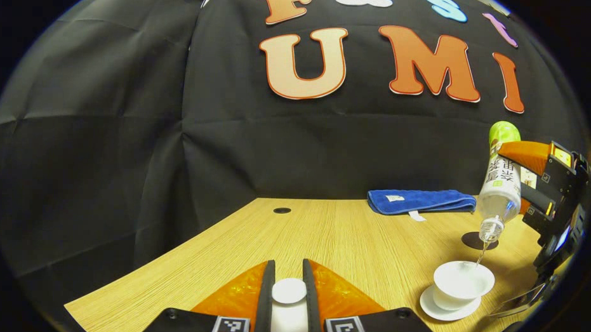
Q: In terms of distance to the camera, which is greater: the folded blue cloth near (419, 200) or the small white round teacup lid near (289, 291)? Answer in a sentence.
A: The folded blue cloth is further away.
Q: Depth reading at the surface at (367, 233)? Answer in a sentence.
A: I'd estimate 416 millimeters.
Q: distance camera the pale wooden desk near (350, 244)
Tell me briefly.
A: Close to 370 millimeters.
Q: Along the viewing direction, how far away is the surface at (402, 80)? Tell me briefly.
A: 546 millimeters or so.
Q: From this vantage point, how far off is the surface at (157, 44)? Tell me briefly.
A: Looks like 427 millimeters.
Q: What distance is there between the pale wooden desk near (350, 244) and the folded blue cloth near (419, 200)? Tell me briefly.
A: Approximately 318 millimeters.
